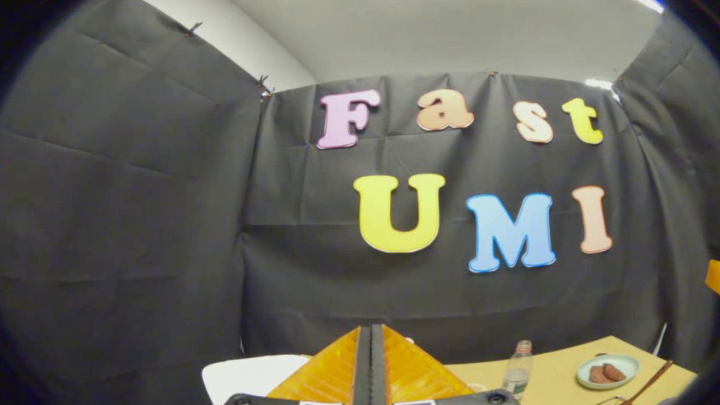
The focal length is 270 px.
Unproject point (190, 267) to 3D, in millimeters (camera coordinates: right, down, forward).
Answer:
(-663, 279, 840)

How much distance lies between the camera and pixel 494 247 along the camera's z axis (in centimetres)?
85.3

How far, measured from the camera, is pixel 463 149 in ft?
3.25

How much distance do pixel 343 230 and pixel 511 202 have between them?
66.5cm

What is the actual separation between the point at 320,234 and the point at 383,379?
0.99 m

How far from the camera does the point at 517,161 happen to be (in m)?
0.91

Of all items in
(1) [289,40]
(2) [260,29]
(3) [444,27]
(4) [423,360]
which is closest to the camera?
(4) [423,360]

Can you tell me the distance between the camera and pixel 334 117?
1.25m

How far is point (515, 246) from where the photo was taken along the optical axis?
2.721 ft

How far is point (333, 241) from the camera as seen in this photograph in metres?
1.02

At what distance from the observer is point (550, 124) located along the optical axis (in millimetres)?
894

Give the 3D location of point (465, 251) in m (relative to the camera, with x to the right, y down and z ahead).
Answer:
(0.380, 0.199, 0.878)

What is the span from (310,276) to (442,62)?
9.861 feet

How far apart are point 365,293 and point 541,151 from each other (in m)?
0.97

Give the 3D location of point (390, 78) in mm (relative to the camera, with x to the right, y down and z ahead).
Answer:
(154, -743, 1240)

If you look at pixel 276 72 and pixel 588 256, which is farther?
pixel 276 72

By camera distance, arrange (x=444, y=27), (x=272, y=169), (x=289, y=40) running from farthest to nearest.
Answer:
(x=289, y=40) > (x=444, y=27) > (x=272, y=169)

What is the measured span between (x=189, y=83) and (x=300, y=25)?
7.329ft

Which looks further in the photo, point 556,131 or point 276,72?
point 276,72

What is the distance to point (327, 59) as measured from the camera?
2957 millimetres

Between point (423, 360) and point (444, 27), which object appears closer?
point (423, 360)

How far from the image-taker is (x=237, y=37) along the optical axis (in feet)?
6.37

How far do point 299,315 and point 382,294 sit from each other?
1.192 feet
